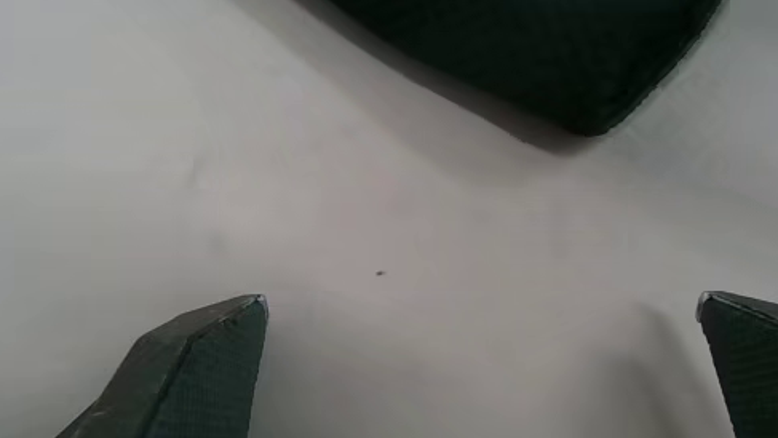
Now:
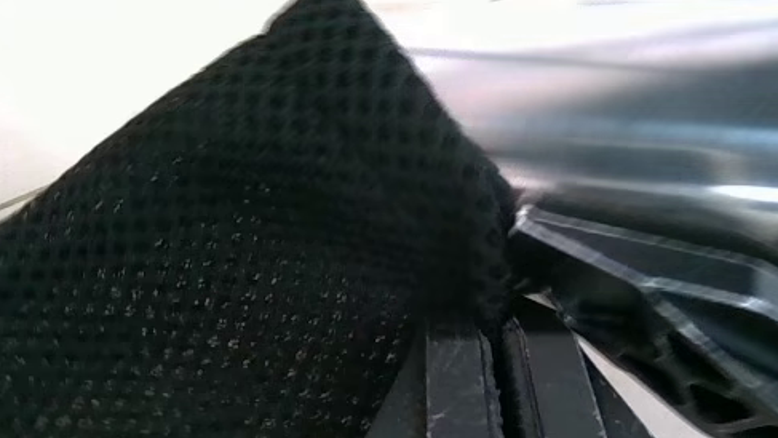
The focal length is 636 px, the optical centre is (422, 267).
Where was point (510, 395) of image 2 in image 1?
on the gripper
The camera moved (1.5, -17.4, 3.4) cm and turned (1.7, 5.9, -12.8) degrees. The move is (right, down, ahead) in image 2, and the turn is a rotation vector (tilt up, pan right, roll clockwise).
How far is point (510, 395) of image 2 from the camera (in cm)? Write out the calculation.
Same point in image 1: it moves with the camera, so can't triangulate
Depth ≈ 6.7 cm
